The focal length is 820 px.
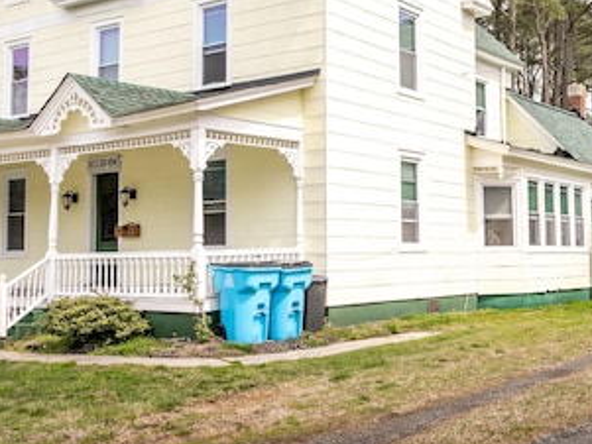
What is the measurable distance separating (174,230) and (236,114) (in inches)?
135

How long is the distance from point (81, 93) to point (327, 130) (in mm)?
4035

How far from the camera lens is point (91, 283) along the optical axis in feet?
46.2

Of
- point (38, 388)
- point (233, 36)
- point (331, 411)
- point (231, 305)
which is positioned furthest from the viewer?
point (233, 36)

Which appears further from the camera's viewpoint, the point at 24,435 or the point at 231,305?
the point at 231,305

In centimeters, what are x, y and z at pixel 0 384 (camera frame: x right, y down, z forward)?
(-322, 177, 962)

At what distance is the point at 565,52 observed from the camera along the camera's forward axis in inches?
1399

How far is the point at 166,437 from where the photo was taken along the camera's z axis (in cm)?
707

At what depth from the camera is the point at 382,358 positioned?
10842 mm

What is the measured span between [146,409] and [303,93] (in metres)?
7.56

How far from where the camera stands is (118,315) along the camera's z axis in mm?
12926

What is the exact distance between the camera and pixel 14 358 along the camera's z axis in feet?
39.6

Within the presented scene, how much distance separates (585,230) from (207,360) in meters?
14.1

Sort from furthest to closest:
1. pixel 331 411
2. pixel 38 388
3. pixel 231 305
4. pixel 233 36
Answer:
pixel 233 36, pixel 231 305, pixel 38 388, pixel 331 411

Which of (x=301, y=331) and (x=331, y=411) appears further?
(x=301, y=331)

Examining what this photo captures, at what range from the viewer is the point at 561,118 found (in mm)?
24412

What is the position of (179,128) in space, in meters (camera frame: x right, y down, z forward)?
(-1.75, -1.44, 12.78)

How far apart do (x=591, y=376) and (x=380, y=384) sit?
240 centimetres

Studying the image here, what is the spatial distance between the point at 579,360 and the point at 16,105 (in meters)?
14.4

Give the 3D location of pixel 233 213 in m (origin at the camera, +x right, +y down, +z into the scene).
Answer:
(-1.11, -0.17, 15.06)

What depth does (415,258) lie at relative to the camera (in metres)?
16.2

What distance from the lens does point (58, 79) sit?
18.6m
